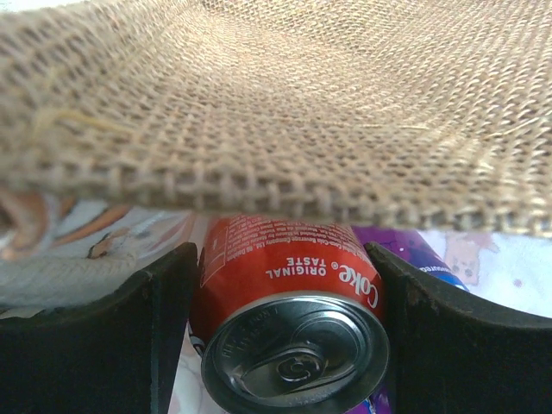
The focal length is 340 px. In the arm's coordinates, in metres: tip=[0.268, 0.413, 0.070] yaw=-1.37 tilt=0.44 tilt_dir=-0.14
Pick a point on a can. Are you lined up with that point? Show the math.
Can: pixel (286, 310)
Spot straight below the gripper: (279, 247)
Error right in the picture ~ -0.007 m (measured parallel to the ground, though from here the point appears right of the landing spot)
Error up in the picture ~ 0.016 m (measured parallel to the ground, though from here the point appears below the landing spot)
Picture right, in the arm's axes = (cos(yaw), sin(yaw)) = (cos(-1.37), sin(-1.37)) = (0.199, -0.980)
Picture up, in the arm's axes = (-sin(yaw), cos(yaw)) = (0.980, 0.199)
Move = error right * picture right + error up * picture up = -0.007 * (0.199, -0.980) + 0.016 * (0.980, 0.199) = (0.014, 0.010) m
New position = tip + move = (0.268, 0.413) + (0.014, 0.010) = (0.282, 0.423) m
Distance to move = sqrt(0.014**2 + 0.010**2) = 0.017 m
Lined up (within 0.02 m)? 0.017 < 0.02, so yes
